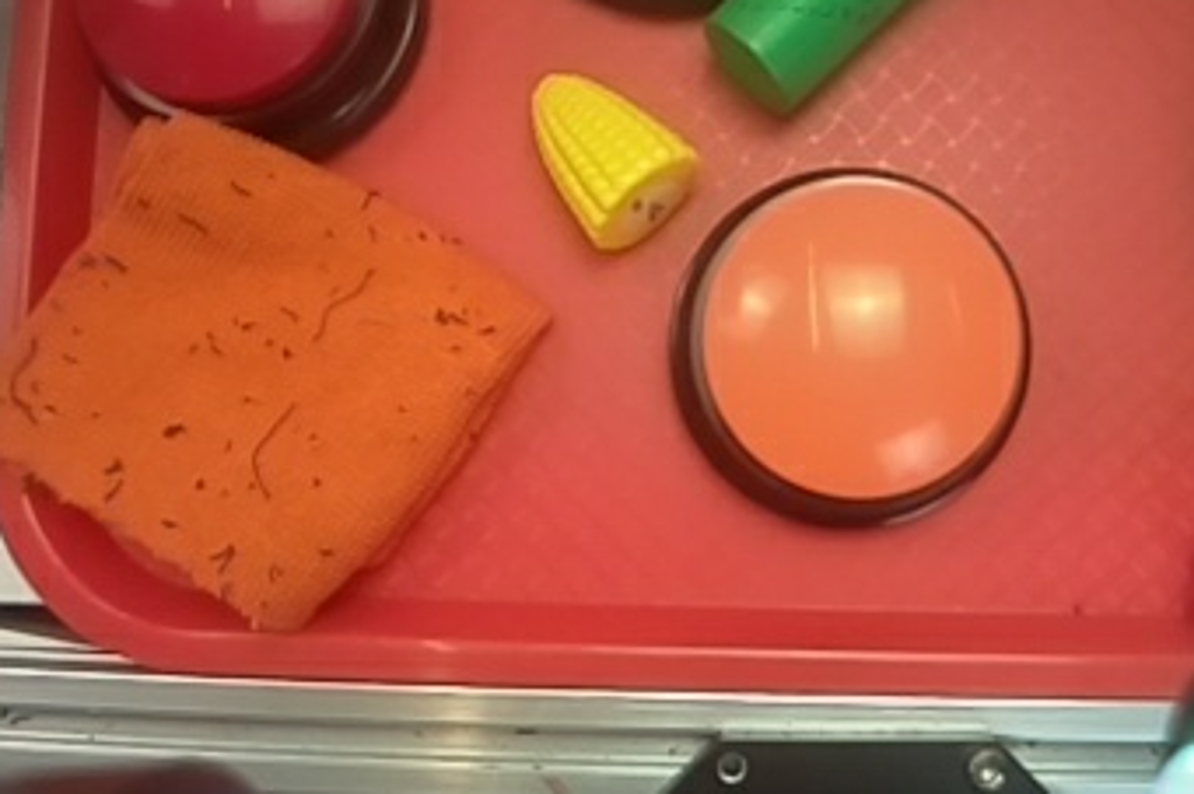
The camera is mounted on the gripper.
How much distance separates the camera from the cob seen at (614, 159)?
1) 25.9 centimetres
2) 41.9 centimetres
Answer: 1)
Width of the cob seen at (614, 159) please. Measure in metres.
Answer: 0.028 metres
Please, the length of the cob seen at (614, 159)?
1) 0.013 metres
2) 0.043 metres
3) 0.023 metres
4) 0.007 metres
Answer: 2)
